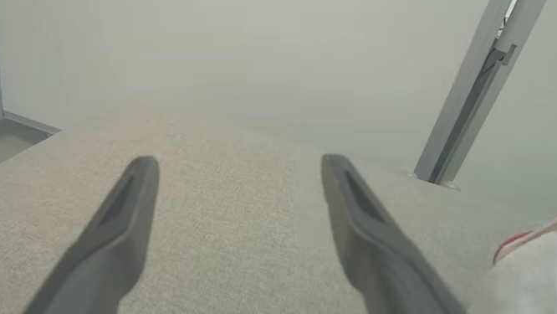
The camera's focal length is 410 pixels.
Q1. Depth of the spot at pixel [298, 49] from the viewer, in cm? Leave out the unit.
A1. 72.2

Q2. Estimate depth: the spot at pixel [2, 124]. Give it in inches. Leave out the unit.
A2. 38.2

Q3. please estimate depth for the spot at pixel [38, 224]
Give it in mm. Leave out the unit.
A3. 280

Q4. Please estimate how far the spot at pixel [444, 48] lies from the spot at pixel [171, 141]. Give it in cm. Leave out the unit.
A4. 47.8

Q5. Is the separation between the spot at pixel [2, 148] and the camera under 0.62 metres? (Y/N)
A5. N

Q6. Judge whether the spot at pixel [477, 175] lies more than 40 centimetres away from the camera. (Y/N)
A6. Y

